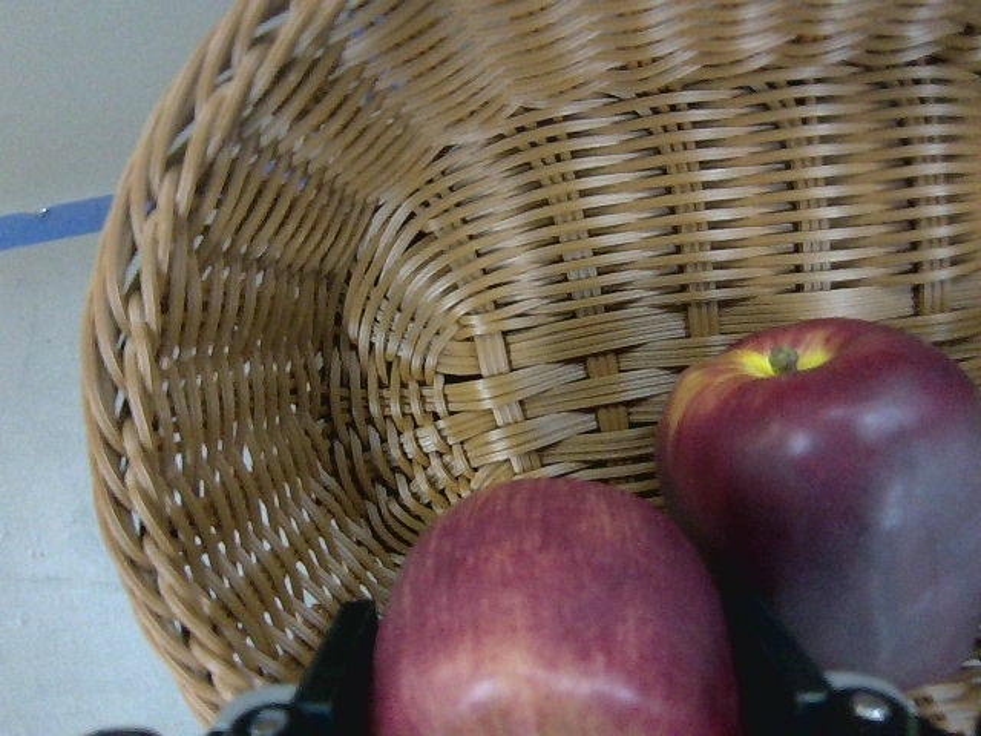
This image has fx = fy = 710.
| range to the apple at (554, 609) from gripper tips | 4 cm. |
